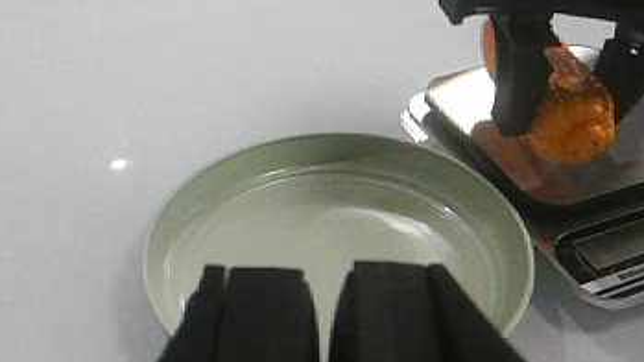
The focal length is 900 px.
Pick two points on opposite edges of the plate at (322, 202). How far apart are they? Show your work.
True size ≈ 19.6 cm
Edges: (144, 258), (521, 224)
Apparent size = sqrt((521 - 144)^2 + (258 - 224)^2) = 379 px
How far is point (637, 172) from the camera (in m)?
0.50
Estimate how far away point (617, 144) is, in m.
0.52
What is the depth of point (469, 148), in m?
0.52
